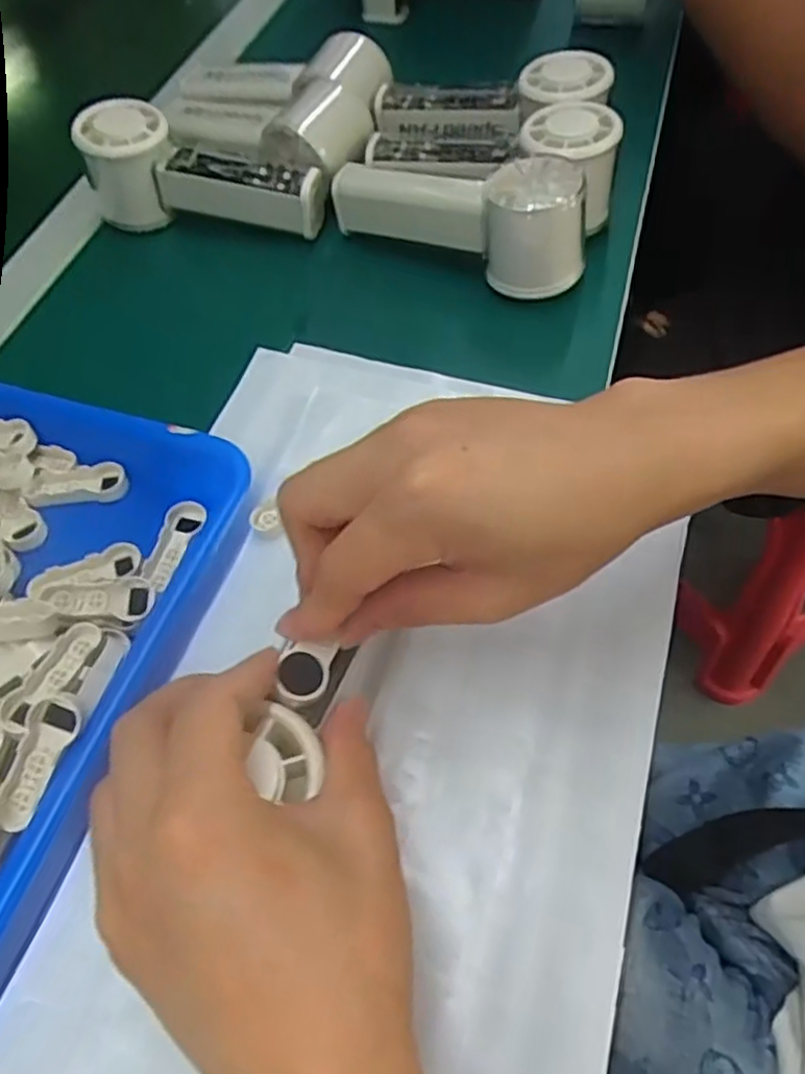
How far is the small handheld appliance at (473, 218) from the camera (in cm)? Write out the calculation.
Endpoints: (339, 228), (584, 220)
Real size ≈ 14.8 cm
Size in the image = √((584 - 339)² + (228 - 220)²) = 245 px
Focal length ≈ 730 px
Depth = focal length × real size / size in the image = 730 × 14.8 / 245 = 44.1 cm
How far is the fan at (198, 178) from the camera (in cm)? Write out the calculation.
Endpoints: (85, 168), (327, 178)
Real size ≈ 15.4 cm
Size in the image = √((327 - 85)² + (178 - 168)²) = 242 px
Depth = focal length × real size / size in the image = 730 × 15.4 / 242 = 46.5 cm
